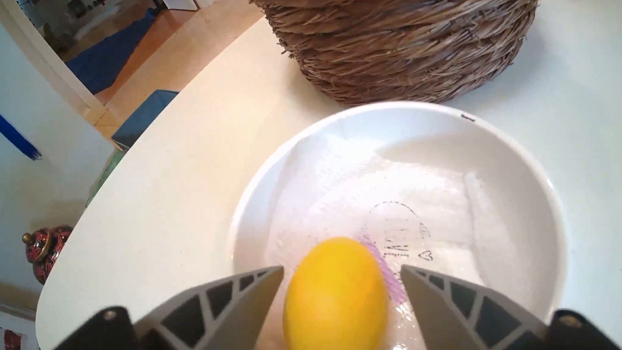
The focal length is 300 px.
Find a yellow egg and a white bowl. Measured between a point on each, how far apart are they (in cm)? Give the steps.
Yellow egg: pixel (334, 308), depth ≈ 10.4 cm
White bowl: pixel (534, 190), depth ≈ 11.4 cm
Difference in the image plane ≈ 9.1 cm
Depth difference = 11.4 - 10.4 = 1.0 cm
Straight-line distance = √(difference in the image plane² + depth difference²) = √(9.1² + 1.0²) = 9.2 cm
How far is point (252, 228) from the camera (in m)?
0.145
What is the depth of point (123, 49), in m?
2.809
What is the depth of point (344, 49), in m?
0.176
